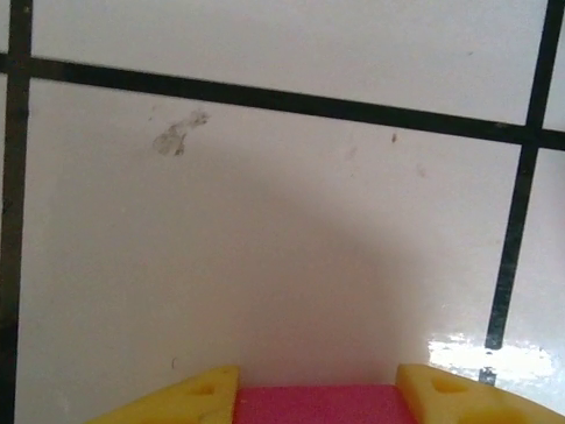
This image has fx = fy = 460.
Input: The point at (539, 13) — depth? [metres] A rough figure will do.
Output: Roughly 0.09 m from the viewpoint.
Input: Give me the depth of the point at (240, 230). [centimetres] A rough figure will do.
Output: I'd estimate 9 cm.
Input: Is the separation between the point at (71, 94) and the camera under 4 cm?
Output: No.
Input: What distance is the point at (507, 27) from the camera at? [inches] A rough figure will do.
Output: Estimated at 3 in.
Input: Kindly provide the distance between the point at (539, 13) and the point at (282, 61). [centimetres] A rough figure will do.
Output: It comes to 5 cm.
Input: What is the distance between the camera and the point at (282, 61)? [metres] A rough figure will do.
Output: Around 0.09 m.
